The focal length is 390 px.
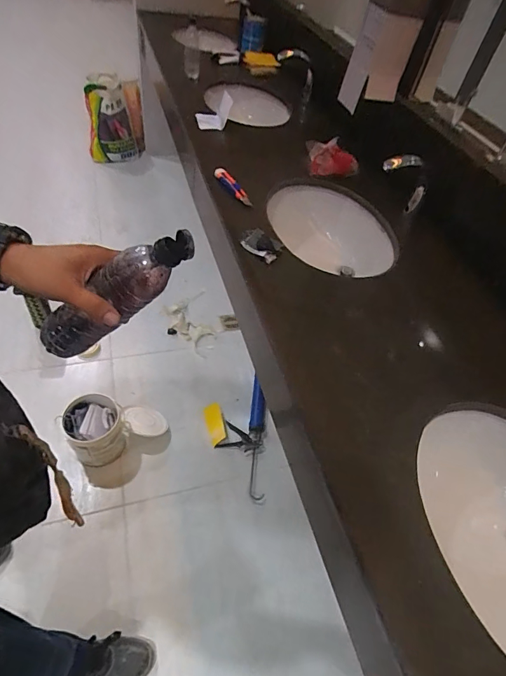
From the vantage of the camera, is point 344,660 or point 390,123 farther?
point 390,123

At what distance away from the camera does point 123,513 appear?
1.30 metres

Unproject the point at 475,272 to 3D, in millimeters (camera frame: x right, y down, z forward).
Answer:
(516, -151, 909)

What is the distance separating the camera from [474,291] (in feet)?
2.90

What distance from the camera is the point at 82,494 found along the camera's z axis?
132.5 cm

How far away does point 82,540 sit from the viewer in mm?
1231

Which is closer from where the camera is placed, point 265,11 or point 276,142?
point 276,142

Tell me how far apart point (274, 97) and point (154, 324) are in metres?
1.12

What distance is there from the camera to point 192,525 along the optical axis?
1.30 m

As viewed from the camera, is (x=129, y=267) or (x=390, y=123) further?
(x=390, y=123)

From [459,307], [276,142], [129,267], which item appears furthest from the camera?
[276,142]

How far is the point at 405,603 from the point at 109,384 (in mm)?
1319

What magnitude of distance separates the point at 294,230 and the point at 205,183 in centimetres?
34.7

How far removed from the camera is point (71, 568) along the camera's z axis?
3.851 ft

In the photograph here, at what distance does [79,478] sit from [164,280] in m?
1.19

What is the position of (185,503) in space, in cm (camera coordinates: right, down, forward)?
(-23.0, 56.7, 134.1)

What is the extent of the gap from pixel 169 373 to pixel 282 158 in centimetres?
94.1

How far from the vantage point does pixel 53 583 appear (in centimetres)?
114.2

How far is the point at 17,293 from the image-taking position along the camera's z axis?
148.7 cm

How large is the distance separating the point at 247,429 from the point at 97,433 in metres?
0.55

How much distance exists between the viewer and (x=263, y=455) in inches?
58.03

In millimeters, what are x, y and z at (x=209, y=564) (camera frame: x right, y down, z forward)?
(-136, 708, 1227)

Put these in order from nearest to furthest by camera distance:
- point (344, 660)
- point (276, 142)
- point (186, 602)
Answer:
point (344, 660), point (186, 602), point (276, 142)
